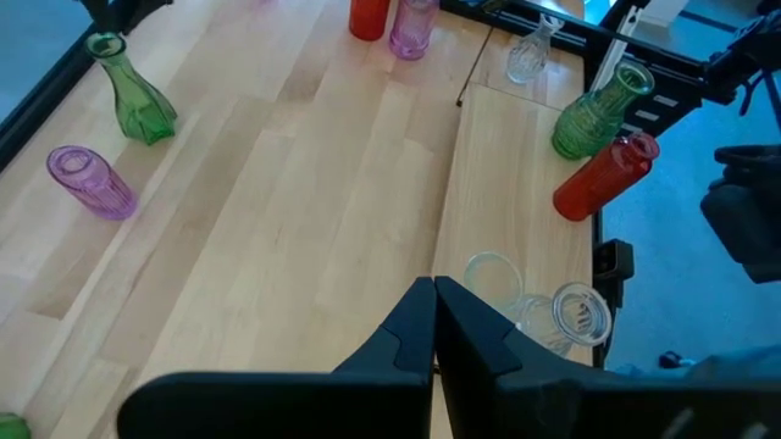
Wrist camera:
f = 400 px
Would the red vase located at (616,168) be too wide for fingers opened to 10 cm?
Nope.
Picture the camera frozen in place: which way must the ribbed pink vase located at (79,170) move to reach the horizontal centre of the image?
right
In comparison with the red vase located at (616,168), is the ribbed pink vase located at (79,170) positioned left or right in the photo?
left
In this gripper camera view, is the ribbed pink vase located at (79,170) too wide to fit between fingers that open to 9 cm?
Nope.
